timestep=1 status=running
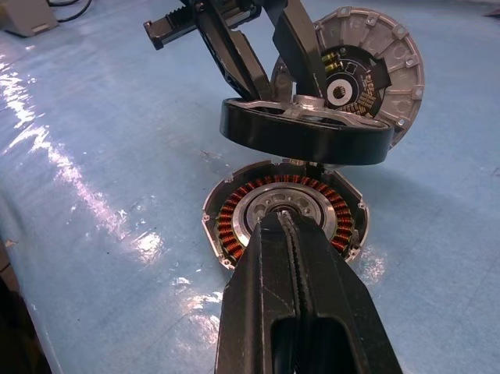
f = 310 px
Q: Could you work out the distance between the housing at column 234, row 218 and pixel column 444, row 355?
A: Estimated: 12.8 centimetres.
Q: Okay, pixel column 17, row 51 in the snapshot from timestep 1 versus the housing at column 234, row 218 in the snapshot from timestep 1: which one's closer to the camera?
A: The housing at column 234, row 218 in the snapshot from timestep 1 is closer to the camera.
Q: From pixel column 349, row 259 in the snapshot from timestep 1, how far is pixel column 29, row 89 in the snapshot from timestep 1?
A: Somewhere around 49.2 centimetres.
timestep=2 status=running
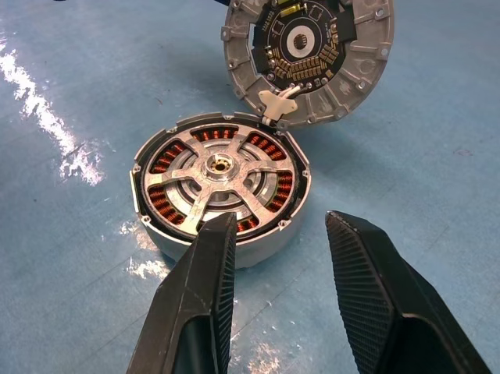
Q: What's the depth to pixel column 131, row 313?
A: About 15.4 centimetres from the camera.
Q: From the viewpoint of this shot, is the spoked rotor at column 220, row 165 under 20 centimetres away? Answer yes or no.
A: yes
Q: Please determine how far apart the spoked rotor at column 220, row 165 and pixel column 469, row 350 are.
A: That's roughly 13.3 centimetres.
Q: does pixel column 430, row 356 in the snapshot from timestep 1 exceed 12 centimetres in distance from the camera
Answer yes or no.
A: yes
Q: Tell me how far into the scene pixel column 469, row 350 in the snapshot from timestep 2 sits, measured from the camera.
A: 5.2 centimetres from the camera.
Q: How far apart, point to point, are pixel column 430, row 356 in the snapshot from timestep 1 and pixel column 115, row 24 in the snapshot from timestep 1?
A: Straight line: 69.8 centimetres.
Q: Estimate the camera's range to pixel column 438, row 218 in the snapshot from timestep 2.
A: 18.5 centimetres, roughly.
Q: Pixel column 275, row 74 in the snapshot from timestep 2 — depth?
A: Pixel column 275, row 74 in the snapshot from timestep 2 sits about 18.3 centimetres away.
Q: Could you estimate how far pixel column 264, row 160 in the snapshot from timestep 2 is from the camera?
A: 17.0 centimetres, roughly.
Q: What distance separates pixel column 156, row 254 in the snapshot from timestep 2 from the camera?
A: Maybe 17.3 centimetres.
